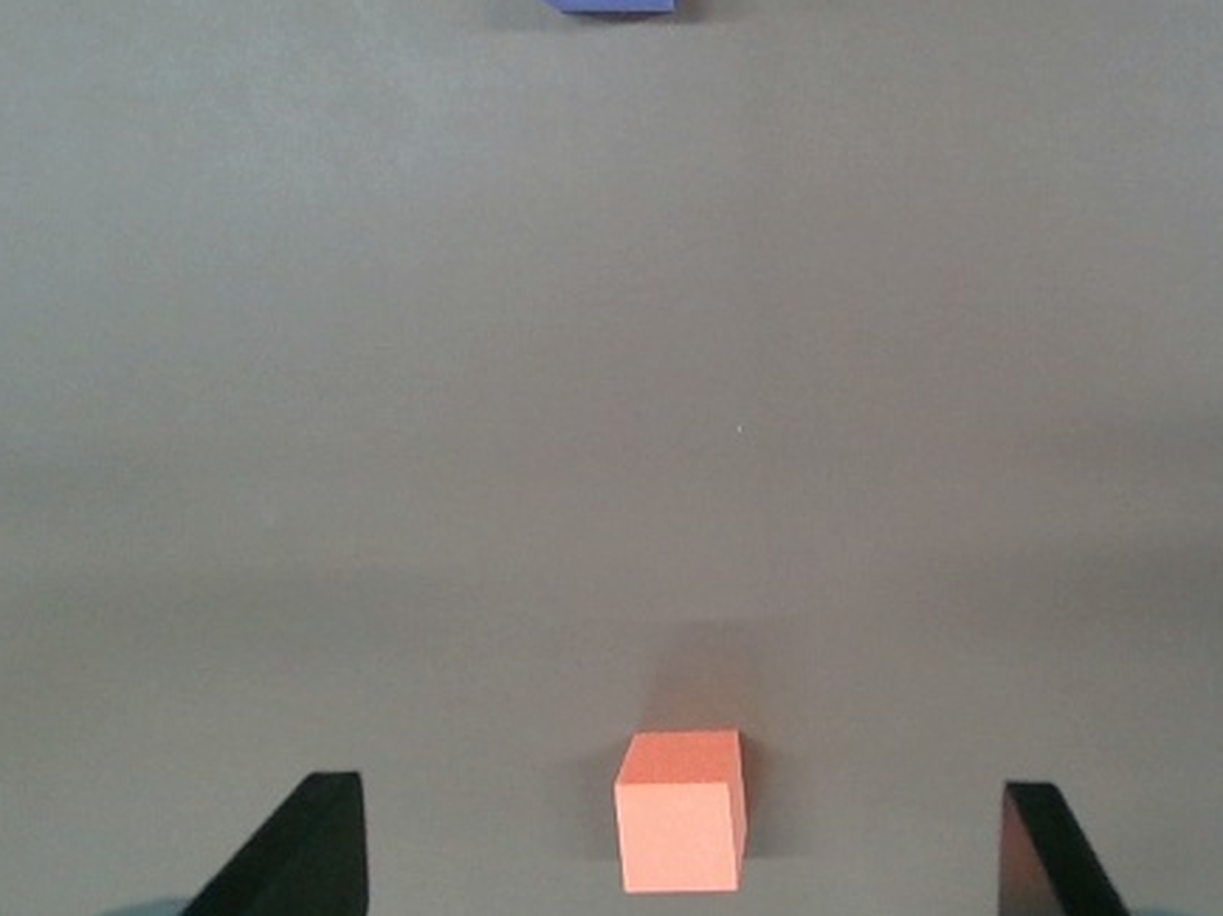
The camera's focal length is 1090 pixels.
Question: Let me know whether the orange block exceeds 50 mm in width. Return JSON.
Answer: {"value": true}

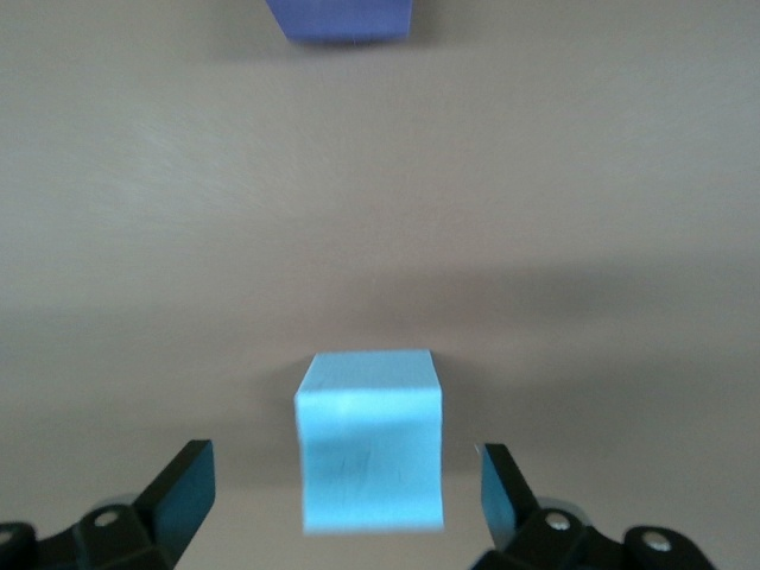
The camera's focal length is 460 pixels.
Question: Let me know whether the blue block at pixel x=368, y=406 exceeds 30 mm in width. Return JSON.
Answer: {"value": true}

